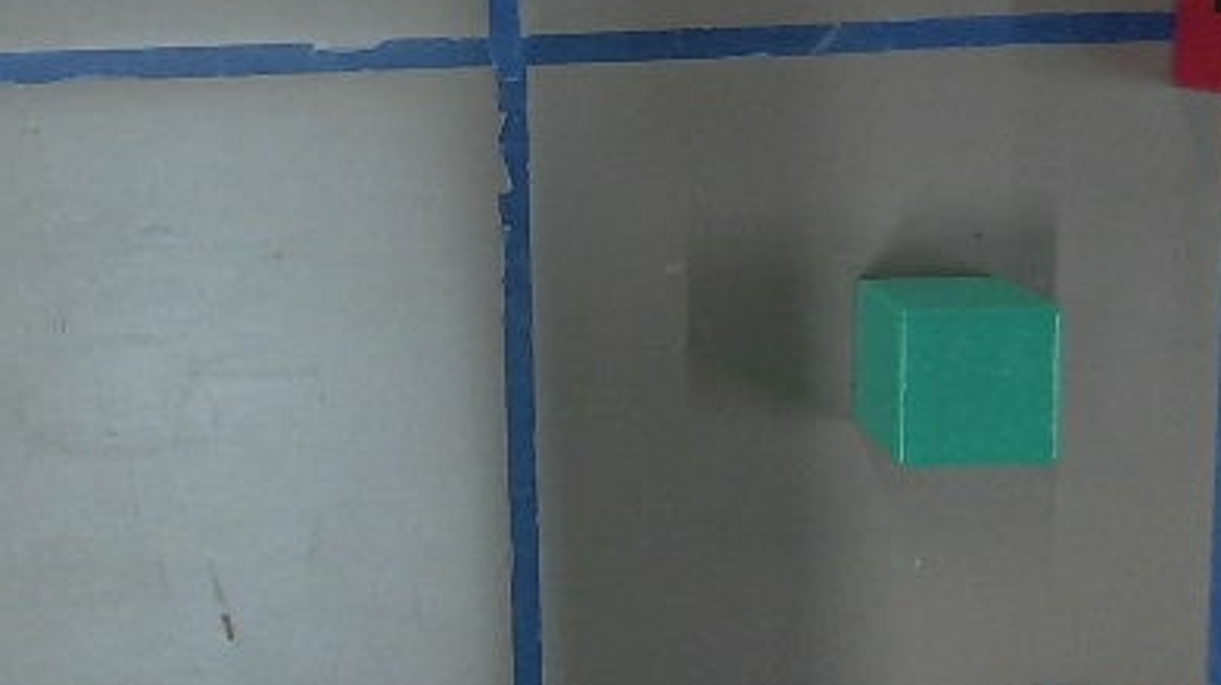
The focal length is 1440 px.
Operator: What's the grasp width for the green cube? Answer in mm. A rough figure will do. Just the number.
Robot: 60
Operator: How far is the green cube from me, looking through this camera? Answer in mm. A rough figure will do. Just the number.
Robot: 432
